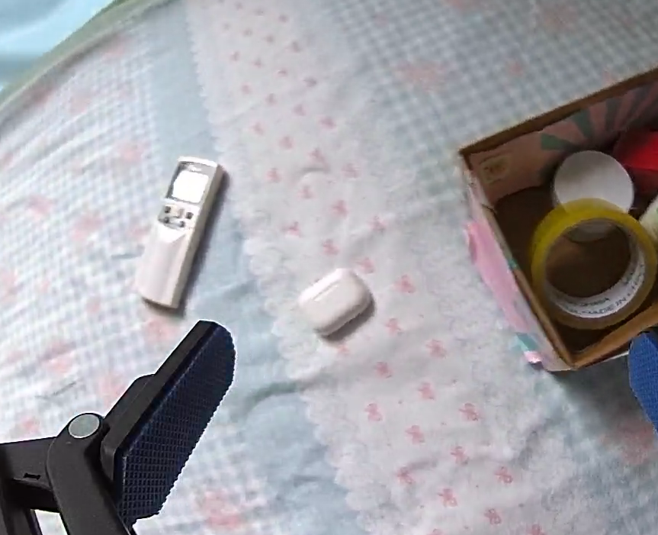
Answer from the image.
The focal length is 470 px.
Which of the point at (56, 293) and the point at (492, 391) is at the front, depth-wise? Answer in JSON.
Answer: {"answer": "point at (492, 391)"}
the depth at the point at (51, 23)? Measure in mm. Answer in JSON.
Answer: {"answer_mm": 806}
What's the camera depth reading for the point at (104, 140)? Measure in mm. Answer in JSON.
Answer: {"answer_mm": 546}
Tell me how far into the scene the point at (460, 289) sits, measured from the camera. Measure in mm. Answer in JSON.
Answer: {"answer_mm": 384}
